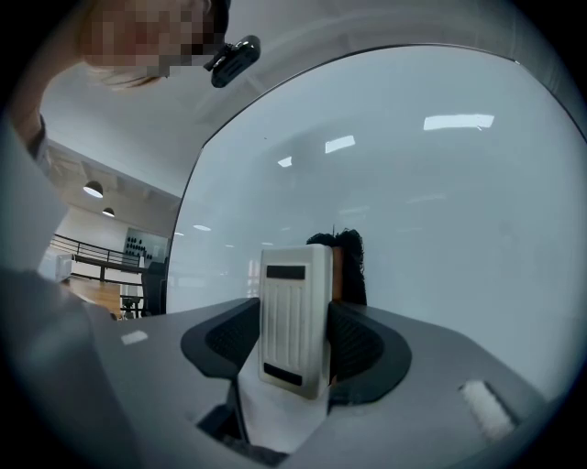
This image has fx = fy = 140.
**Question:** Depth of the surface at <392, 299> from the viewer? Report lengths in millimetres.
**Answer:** 87 millimetres

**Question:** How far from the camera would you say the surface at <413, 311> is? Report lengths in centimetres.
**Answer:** 7.6 centimetres

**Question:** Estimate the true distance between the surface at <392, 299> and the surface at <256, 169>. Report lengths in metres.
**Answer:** 0.239 metres

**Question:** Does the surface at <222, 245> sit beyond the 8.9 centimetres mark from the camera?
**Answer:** yes

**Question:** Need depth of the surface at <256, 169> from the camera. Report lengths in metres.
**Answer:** 0.209 metres

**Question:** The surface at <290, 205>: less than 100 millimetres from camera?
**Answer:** no

